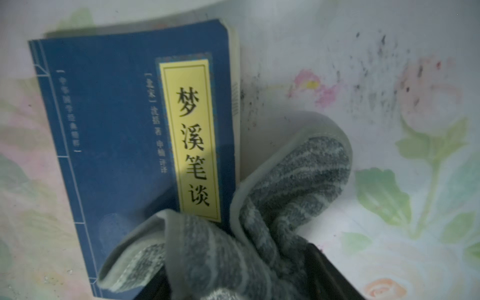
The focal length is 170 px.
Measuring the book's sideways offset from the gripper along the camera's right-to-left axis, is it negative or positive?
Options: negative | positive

positive

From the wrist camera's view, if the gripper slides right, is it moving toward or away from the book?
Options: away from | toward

away from

